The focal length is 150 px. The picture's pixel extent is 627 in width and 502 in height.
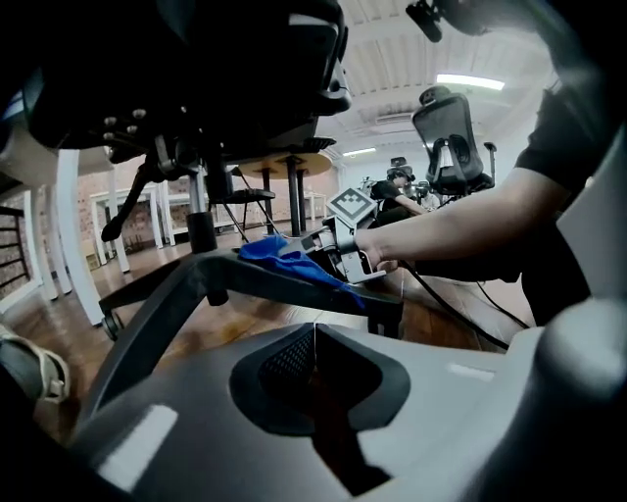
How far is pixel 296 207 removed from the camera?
138.0 cm

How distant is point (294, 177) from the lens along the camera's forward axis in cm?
130.8

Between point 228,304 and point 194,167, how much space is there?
0.334 m

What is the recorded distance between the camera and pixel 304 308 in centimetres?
34.3

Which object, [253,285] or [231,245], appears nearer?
[253,285]

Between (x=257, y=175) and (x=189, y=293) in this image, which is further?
(x=257, y=175)

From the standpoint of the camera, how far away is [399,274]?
1.611ft

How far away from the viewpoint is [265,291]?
0.208 metres

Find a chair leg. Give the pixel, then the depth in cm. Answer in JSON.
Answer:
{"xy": [196, 294], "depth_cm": 18.4}

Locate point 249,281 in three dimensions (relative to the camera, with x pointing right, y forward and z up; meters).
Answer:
(-0.098, 0.212, -0.048)

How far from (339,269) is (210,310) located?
34.8 centimetres

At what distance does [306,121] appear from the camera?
0.825 feet

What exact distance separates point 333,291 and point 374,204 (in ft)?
0.504

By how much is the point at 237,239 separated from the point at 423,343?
5.295 feet

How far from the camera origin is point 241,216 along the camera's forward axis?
111.72 inches

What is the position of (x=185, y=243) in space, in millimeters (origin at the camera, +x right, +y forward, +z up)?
(-1566, 1479, 79)

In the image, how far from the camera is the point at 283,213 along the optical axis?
378.0cm

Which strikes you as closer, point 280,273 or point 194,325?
point 280,273
